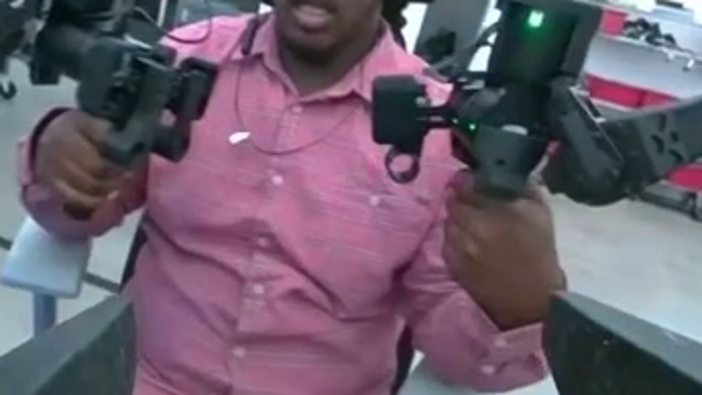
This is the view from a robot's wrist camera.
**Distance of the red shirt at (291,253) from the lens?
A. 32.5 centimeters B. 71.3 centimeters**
B.

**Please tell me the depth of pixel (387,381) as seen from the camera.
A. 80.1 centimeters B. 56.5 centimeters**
A.

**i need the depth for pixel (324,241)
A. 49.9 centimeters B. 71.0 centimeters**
B.

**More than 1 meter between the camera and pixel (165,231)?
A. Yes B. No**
B.

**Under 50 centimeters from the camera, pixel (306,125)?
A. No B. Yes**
A.

